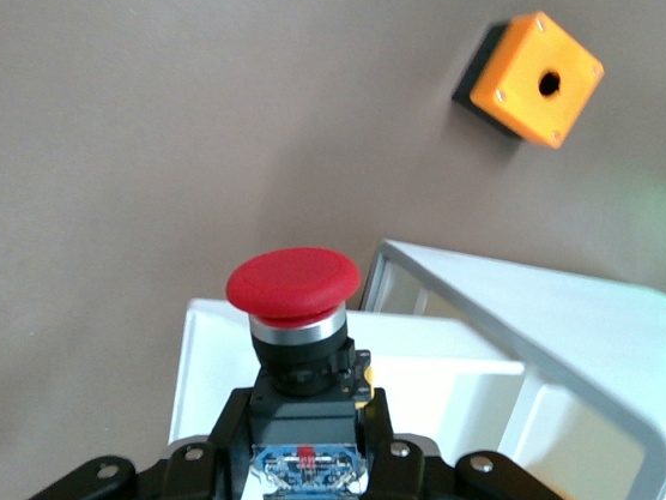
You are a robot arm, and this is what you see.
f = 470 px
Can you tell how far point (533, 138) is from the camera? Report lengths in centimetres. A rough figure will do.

38

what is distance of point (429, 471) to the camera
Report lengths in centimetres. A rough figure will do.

11

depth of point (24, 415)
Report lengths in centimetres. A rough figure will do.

40

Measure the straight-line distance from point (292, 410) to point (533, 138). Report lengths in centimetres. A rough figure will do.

33

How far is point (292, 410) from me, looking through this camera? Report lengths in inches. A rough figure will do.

6

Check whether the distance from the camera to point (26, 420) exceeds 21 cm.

Yes.

